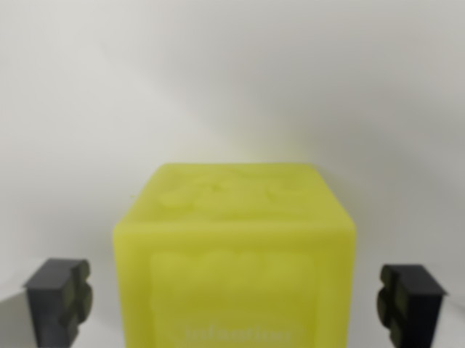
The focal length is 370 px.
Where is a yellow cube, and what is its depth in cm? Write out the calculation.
Pixel: (234, 257)
Opposite edges: (115, 255), (354, 255)
Apparent size = 354 - 115 = 239 px
Actual size ≈ 5.7 cm
Depth = focal length * actual size / apparent size = 370 * 5.7 / 239 = 8.8 cm
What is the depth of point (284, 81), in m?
0.126
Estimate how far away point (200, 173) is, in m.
0.122
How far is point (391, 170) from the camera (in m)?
0.135
